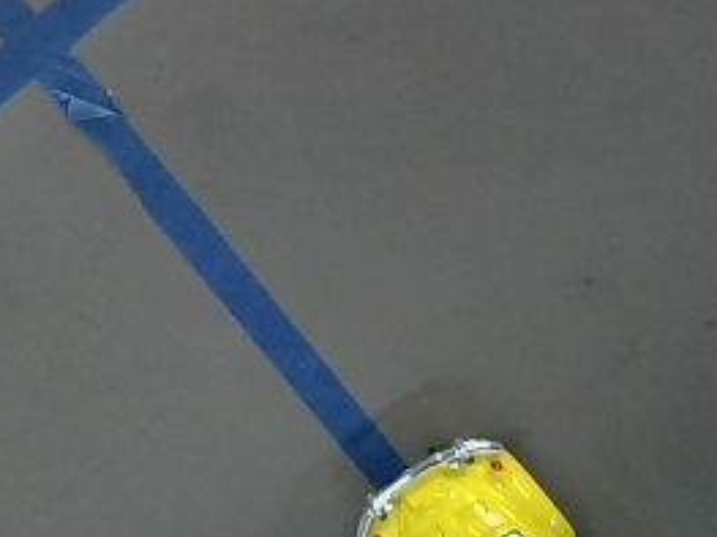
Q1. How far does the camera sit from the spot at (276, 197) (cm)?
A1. Roughly 29.3 centimeters from the viewpoint.

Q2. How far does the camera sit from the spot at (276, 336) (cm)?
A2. Roughly 30.0 centimeters from the viewpoint.

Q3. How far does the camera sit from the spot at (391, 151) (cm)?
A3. Roughly 29.4 centimeters from the viewpoint.

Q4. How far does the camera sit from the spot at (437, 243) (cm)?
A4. Roughly 30.0 centimeters from the viewpoint.

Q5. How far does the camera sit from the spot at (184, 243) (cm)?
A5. Roughly 29.3 centimeters from the viewpoint.

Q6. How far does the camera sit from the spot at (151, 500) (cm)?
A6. Roughly 30.5 centimeters from the viewpoint.

